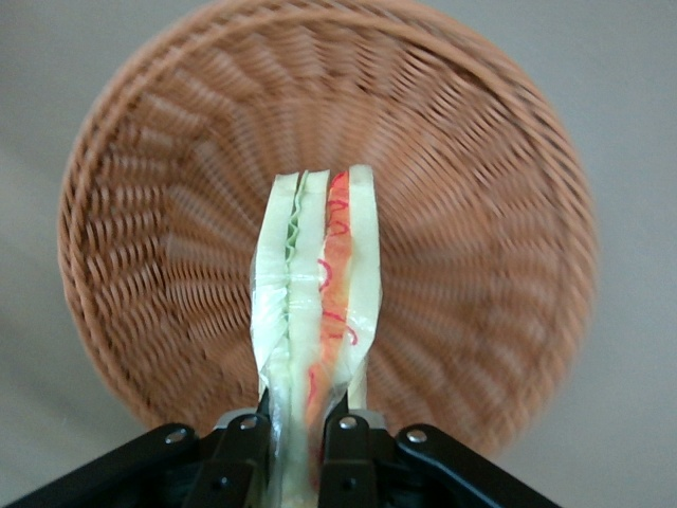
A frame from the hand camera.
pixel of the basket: (139, 212)
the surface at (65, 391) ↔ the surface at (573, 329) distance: 36.8 cm
